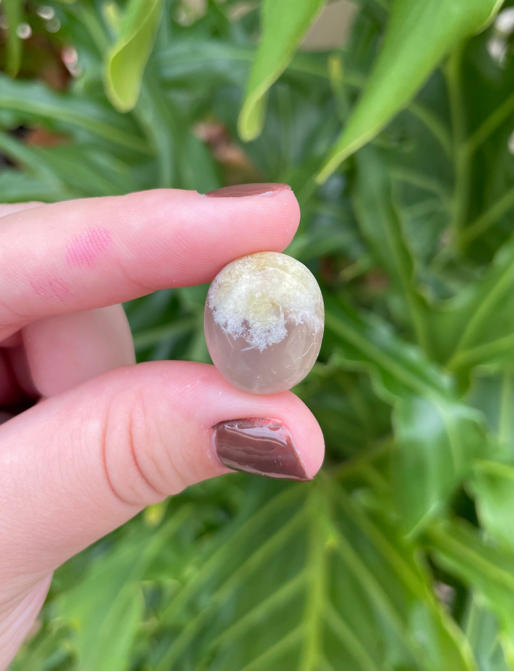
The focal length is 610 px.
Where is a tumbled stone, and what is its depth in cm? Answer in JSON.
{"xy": [264, 321], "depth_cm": 8.9}
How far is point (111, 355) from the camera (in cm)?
12.2
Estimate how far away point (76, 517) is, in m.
0.10
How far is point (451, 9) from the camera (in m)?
0.08
